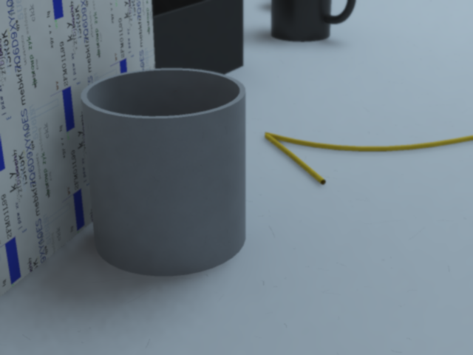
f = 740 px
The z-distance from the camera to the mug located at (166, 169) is 35.8 centimeters.
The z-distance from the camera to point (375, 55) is 78.2 centimeters.
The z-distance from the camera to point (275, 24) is 84.6 centimeters.
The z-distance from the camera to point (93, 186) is 38.6 centimeters.
